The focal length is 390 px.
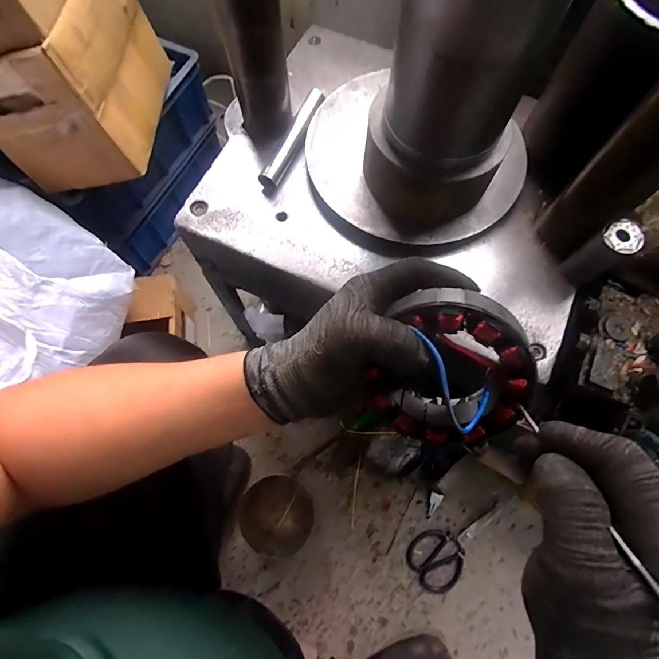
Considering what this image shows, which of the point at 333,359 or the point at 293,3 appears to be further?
the point at 293,3

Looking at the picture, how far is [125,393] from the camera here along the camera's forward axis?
29.1cm

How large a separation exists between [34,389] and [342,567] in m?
0.645

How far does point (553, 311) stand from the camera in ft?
1.412

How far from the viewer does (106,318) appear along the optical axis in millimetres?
640

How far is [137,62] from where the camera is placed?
2.096ft

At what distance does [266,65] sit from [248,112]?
0.215 feet

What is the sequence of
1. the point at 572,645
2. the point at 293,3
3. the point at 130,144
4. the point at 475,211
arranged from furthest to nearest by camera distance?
the point at 293,3, the point at 130,144, the point at 475,211, the point at 572,645

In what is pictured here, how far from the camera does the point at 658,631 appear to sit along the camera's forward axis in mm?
166

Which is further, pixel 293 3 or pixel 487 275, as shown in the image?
pixel 293 3

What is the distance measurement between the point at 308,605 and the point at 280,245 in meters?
0.661

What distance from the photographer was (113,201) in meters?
0.744

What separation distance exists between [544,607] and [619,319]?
451 millimetres

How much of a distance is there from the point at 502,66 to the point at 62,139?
1.960ft

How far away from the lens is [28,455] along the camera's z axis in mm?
286

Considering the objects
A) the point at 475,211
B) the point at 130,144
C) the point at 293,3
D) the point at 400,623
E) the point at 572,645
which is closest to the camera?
the point at 572,645

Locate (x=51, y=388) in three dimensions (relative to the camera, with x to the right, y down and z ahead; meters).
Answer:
(-0.214, 0.045, 0.298)

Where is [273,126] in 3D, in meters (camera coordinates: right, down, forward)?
(-0.073, -0.262, 0.502)

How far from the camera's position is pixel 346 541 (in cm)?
74.6

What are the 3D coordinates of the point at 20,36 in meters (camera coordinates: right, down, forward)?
(-0.376, -0.357, 0.472)

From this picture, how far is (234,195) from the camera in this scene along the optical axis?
0.478 meters

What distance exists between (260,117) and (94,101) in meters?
0.250

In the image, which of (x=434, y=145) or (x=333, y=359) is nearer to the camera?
(x=333, y=359)
